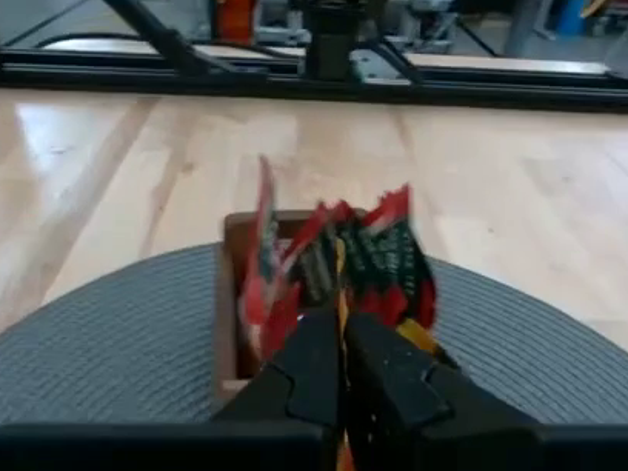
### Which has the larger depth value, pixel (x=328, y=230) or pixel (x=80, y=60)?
That would be pixel (x=80, y=60).

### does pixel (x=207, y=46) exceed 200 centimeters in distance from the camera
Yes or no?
No.

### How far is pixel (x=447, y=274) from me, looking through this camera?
I'd estimate 30.0 centimeters.

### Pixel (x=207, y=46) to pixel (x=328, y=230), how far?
roughly 49.9 centimeters

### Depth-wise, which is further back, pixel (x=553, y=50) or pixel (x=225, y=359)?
Pixel (x=553, y=50) is the more distant one.

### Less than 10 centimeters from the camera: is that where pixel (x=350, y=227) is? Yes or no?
No.

